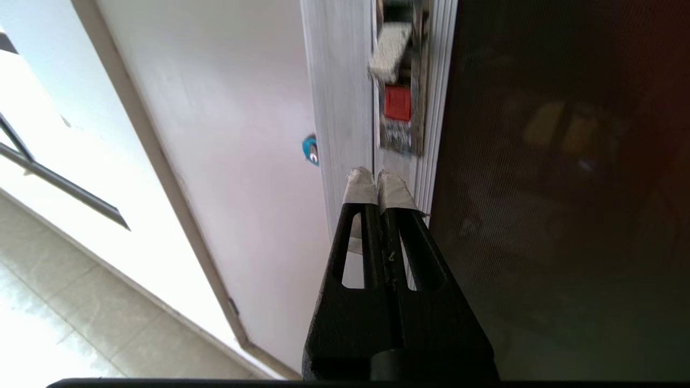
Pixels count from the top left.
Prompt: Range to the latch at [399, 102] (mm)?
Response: 173

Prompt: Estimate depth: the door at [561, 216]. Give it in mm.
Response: 175

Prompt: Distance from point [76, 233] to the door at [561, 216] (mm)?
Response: 2356

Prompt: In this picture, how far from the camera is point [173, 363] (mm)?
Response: 1521

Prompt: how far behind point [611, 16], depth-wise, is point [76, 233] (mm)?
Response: 1771

